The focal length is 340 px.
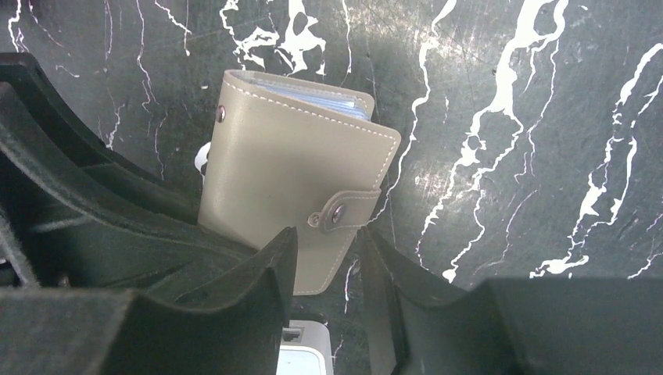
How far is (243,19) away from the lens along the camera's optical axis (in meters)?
0.158

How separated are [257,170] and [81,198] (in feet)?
0.209

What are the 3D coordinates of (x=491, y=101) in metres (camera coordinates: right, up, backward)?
(0.074, 0.042, -0.157)

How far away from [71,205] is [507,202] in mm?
181

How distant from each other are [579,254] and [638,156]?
55 millimetres

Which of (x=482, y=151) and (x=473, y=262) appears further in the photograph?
(x=473, y=262)

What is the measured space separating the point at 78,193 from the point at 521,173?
18.1 centimetres

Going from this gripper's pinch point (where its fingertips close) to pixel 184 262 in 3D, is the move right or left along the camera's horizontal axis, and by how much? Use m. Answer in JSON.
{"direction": "left", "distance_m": 0.058}

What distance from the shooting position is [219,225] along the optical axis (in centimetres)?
15.1

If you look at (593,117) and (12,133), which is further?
(593,117)

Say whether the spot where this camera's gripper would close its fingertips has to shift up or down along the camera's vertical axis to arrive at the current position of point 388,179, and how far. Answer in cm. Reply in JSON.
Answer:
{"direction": "up", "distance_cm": 2.5}

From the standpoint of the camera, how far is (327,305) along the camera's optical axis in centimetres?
21.1

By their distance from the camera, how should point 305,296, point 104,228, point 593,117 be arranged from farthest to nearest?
point 305,296 > point 593,117 > point 104,228

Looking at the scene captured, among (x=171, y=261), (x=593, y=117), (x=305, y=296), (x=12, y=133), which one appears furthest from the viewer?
(x=305, y=296)

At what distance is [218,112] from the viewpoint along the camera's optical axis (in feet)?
0.454

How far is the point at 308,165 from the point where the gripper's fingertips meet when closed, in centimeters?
3.2

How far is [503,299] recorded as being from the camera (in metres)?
0.034

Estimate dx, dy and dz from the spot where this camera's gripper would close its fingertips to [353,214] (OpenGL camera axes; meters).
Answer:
(0.012, 0.007, -0.021)

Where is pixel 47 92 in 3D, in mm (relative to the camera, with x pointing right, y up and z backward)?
(-101, 35, -118)

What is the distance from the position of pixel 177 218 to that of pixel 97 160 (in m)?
0.040

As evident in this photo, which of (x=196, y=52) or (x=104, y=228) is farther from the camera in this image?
(x=196, y=52)

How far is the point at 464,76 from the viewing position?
0.508ft

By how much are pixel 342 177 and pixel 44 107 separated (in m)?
0.115

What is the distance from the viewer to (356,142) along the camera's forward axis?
15.5 centimetres

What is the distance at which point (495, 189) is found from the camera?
0.563ft

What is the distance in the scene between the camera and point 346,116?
0.148 metres

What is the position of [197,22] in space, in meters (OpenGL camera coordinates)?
(-0.064, 0.081, -0.161)
